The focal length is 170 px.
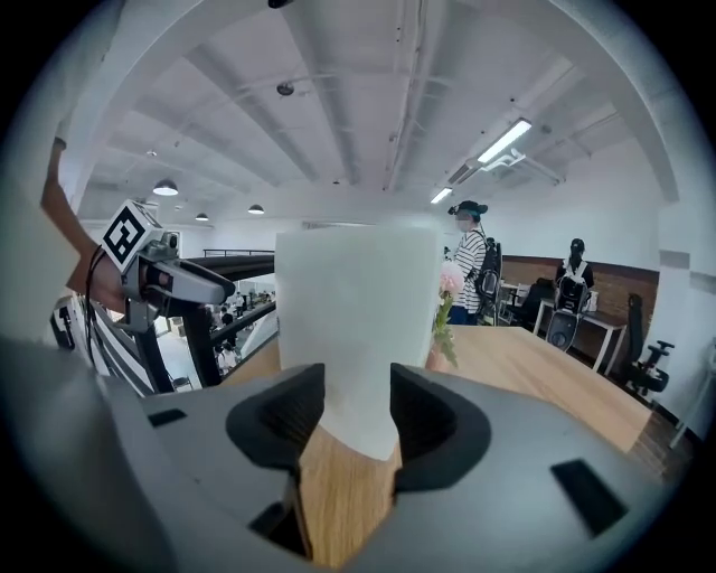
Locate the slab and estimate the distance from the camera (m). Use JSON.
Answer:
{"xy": [356, 325], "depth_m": 0.185}

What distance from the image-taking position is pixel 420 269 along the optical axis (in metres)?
0.144

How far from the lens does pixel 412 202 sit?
218.30 inches

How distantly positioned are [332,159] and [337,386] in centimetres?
522.8

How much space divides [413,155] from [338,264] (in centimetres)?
450.2

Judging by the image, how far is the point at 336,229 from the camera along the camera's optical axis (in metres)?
0.187

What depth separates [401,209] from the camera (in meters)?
5.650

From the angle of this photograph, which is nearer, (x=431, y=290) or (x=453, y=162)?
(x=431, y=290)

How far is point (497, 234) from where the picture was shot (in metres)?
3.530

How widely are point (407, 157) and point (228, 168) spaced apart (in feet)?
17.103

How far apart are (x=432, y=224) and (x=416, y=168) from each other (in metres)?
2.294

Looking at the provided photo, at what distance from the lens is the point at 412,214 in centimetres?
565.3

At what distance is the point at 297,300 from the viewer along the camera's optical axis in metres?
0.238

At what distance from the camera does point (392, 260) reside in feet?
0.510

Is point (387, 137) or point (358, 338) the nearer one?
point (358, 338)

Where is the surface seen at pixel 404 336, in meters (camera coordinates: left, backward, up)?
(-0.046, -0.157, -0.051)

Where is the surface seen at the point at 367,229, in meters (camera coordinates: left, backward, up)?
(-0.010, -0.165, 0.054)

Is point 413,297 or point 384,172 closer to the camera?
point 413,297
